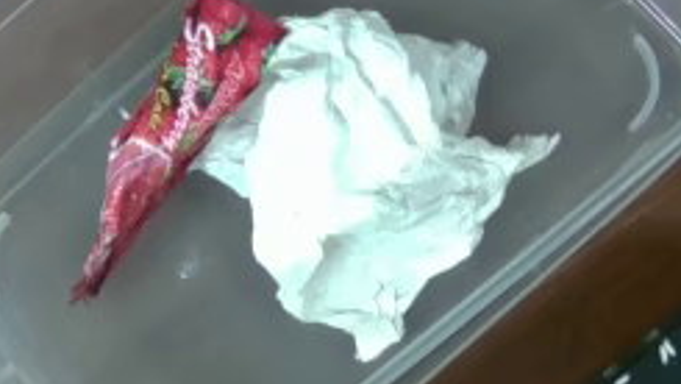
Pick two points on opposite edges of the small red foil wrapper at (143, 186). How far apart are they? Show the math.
Real span ≈ 13.4 cm
Endpoints: (80, 299), (245, 6)
Span in the image = √((245 − 80)² + (299 − 6)²) = 336 px
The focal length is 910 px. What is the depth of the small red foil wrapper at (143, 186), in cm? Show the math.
Distance from the camera = focal length × real span / span in the image = 910 × 13.4 / 336 = 36.3 cm
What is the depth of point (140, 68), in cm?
39.6
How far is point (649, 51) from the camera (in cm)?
35.7
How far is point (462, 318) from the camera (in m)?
0.27
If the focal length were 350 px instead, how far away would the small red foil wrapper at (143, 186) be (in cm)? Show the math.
Distance from the camera = focal length × real span / span in the image = 350 × 13.4 / 336 = 14.0 cm
